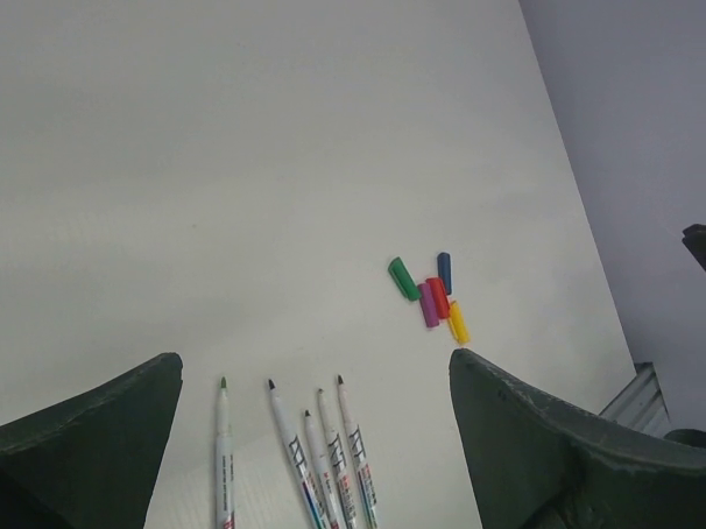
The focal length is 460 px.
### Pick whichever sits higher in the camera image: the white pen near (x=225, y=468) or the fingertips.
The fingertips.

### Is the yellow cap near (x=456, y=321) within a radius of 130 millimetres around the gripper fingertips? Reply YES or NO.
NO.

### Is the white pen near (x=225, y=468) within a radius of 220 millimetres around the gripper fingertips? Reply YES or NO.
YES.

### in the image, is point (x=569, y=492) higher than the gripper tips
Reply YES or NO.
NO.

